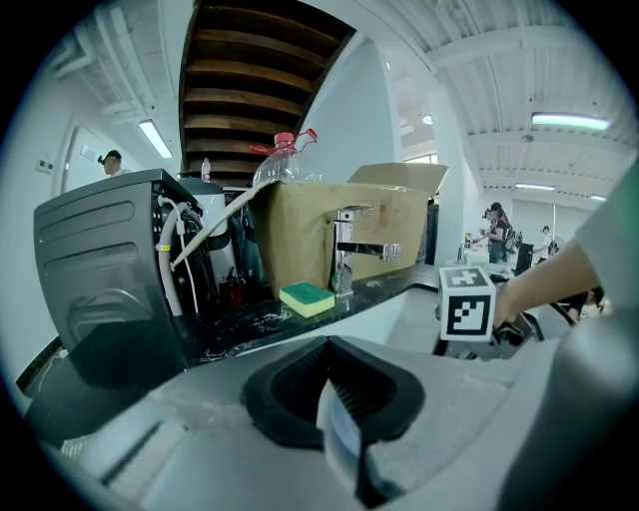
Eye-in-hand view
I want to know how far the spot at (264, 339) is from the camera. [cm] approximately 17.3 cm
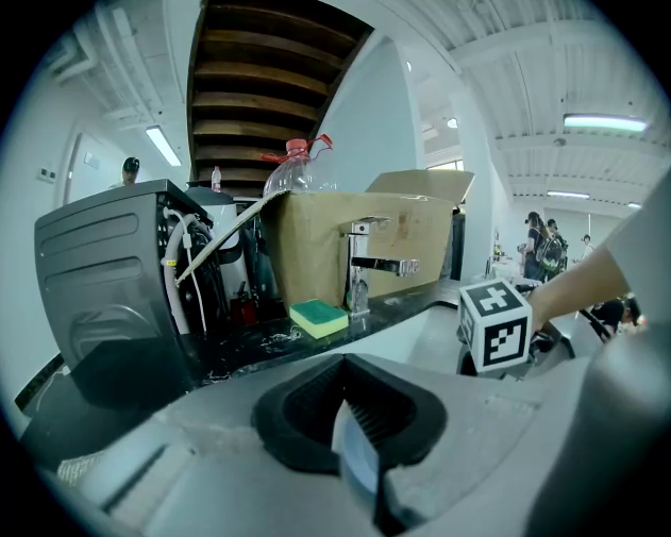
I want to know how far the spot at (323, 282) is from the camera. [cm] approximately 32.0 cm
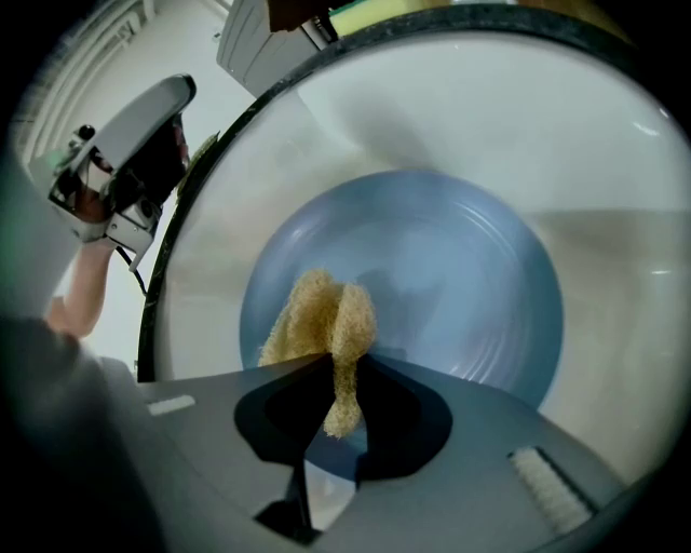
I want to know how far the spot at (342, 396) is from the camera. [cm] approximately 9.7 cm
